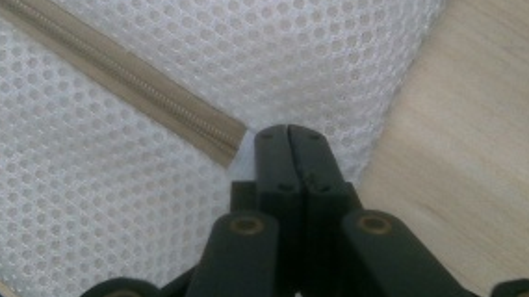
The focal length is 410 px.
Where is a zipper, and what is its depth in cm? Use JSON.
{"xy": [214, 130], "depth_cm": 9.9}
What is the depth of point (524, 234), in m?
0.10
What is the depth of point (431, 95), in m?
0.11
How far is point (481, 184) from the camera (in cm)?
10.8
